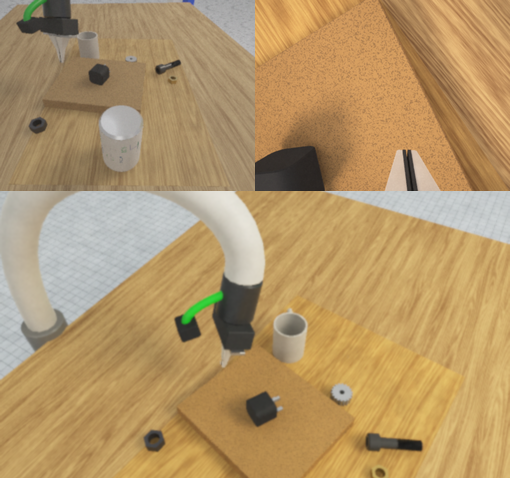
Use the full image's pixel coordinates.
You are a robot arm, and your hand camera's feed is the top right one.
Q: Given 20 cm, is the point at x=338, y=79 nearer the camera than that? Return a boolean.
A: true
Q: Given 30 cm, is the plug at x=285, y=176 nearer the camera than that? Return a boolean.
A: true
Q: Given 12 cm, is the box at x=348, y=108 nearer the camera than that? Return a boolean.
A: false
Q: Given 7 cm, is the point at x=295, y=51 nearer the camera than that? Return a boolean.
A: false
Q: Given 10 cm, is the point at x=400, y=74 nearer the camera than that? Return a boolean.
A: false
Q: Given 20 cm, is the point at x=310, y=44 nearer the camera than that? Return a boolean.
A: true
